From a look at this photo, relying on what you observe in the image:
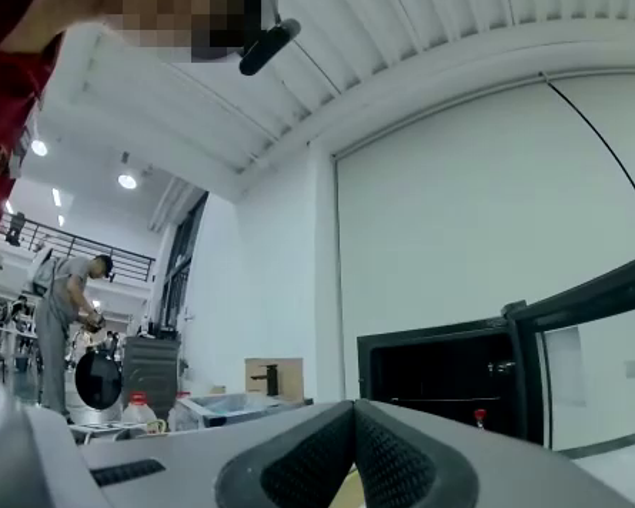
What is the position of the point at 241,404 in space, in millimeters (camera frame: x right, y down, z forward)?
(-476, 852, 1060)

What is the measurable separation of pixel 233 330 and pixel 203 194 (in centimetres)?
491.8

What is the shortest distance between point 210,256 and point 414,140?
2.478 metres

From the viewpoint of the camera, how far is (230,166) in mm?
2465

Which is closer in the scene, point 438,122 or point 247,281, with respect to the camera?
point 438,122

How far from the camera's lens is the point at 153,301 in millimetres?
5216

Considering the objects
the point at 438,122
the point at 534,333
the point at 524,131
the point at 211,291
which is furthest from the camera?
the point at 211,291

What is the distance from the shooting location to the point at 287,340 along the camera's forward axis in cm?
122.3

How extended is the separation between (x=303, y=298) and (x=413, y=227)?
0.770 m

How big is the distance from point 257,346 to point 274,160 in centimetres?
174.6

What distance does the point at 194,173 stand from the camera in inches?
88.96

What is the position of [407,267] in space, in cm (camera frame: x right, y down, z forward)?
(49.3, 6.5, 111.8)

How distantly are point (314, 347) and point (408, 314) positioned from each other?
0.531 meters

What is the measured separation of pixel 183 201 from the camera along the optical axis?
5.643 m

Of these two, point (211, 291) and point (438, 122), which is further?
point (211, 291)

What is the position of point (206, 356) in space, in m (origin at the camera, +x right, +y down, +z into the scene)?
(-1.155, 0.975, 1.939)

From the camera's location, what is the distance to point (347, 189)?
168.1cm

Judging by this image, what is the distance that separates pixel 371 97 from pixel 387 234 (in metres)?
1.145

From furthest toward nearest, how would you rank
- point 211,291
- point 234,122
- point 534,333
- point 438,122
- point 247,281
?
point 211,291 → point 234,122 → point 247,281 → point 438,122 → point 534,333

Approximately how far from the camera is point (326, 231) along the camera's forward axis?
1483 millimetres

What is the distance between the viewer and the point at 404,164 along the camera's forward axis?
1.395 meters

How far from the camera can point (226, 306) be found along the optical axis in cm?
190.5
